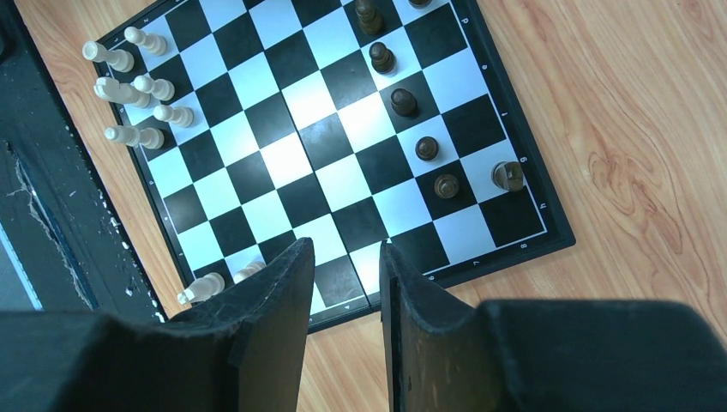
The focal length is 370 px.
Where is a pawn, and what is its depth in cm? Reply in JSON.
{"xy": [175, 115], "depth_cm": 26.9}
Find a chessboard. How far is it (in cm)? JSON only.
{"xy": [291, 165], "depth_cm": 26.7}
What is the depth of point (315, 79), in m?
0.26
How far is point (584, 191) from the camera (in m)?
0.24
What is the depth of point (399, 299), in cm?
8.6
